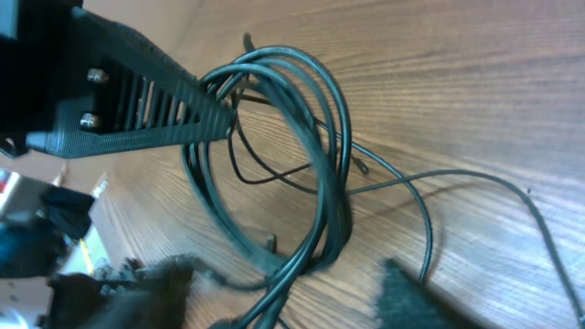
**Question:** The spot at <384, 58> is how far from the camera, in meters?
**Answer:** I'd say 0.392 m.

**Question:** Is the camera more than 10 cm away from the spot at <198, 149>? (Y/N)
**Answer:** Y

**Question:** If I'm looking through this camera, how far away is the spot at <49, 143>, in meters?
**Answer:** About 0.134 m from the camera.

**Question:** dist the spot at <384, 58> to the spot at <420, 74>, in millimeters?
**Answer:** About 62 mm.

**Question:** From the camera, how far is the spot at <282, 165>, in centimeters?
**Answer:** Roughly 43.6 cm.

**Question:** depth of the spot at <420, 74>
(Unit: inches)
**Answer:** It's 13.7 in away.

